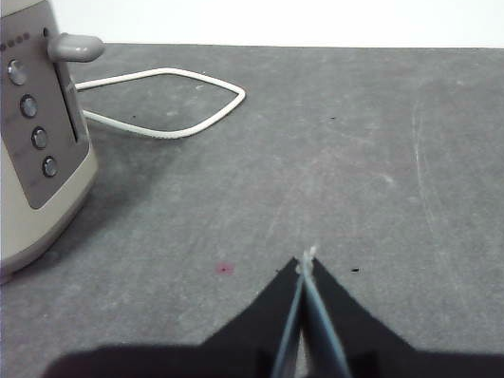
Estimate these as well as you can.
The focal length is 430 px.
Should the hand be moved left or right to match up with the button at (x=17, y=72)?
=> left
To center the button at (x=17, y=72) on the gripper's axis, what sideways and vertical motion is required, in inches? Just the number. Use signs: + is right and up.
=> -6.5, 1.7
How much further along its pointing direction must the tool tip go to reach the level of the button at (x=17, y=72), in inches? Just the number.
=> 5.2
